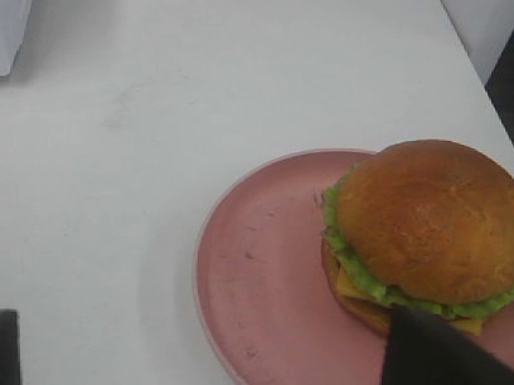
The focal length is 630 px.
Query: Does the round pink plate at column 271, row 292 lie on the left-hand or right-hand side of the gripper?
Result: right
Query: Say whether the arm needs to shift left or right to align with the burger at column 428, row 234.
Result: right
